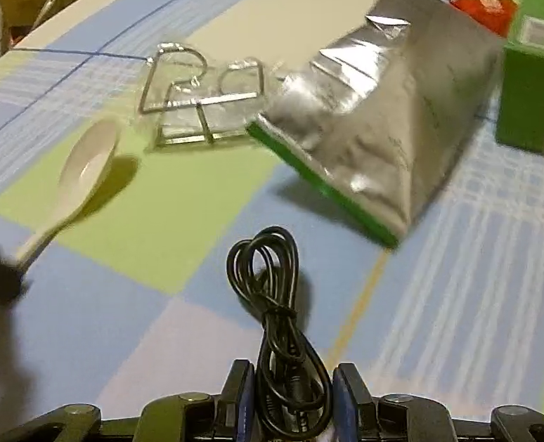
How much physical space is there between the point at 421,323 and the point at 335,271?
42mm

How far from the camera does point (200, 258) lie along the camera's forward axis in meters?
0.225

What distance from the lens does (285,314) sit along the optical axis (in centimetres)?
16.5

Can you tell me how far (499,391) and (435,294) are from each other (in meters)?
0.047

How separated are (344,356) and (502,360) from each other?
57 mm

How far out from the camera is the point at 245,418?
99 millimetres

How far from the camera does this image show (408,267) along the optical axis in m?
0.207

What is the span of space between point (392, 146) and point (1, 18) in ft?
3.741

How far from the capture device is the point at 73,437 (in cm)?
7.7

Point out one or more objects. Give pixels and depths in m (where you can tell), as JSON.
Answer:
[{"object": "coiled black audio cable", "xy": [277, 319]}, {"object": "silver foil bag", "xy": [383, 115], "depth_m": 0.225}, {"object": "red packet", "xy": [485, 10], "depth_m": 0.326}, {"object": "green box", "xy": [534, 73], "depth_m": 0.222}, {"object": "wire stand", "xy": [200, 94]}]

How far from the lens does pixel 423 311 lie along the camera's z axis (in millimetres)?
190

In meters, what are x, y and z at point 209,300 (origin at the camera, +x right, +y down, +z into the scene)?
(-0.025, 0.031, 0.208)

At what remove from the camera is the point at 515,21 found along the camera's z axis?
24.0cm

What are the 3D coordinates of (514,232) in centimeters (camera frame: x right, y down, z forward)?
(10.5, 0.4, 21.3)

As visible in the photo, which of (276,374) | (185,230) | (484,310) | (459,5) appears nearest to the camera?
(276,374)

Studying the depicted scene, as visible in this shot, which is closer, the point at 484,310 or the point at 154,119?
the point at 484,310

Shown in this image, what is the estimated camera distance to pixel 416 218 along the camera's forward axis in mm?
226

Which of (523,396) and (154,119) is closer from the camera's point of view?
(523,396)
